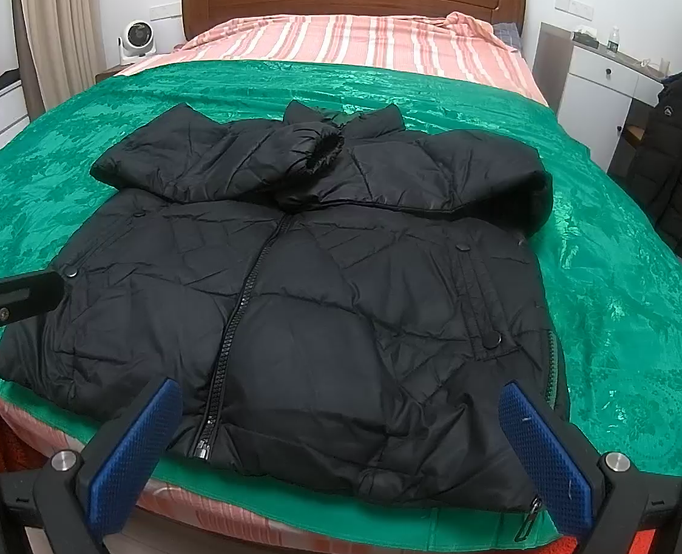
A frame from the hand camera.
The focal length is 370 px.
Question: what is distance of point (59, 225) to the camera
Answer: It's about 0.41m away.

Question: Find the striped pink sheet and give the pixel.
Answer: (346, 43)

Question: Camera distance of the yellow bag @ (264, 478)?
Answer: I can't see the yellow bag here.

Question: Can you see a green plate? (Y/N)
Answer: N

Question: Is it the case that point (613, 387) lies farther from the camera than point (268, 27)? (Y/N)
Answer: N

